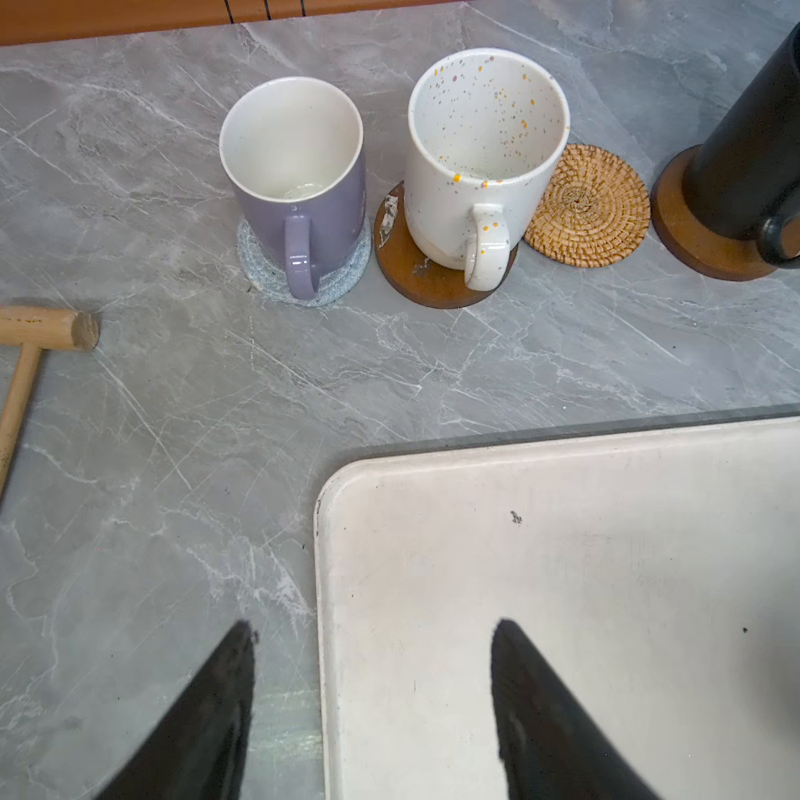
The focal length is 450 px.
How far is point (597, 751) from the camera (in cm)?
6.3
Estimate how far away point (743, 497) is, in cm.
28.5
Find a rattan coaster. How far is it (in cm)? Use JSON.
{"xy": [587, 229], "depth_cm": 34.3}
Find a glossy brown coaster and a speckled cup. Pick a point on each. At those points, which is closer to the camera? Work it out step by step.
Glossy brown coaster: pixel (432, 285), depth ≈ 32.7 cm
Speckled cup: pixel (490, 104), depth ≈ 28.7 cm
Comparison: 28.7 < 32.7
Answer: speckled cup
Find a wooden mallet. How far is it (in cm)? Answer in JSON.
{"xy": [41, 329], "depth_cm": 31.1}
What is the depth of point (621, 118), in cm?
38.0
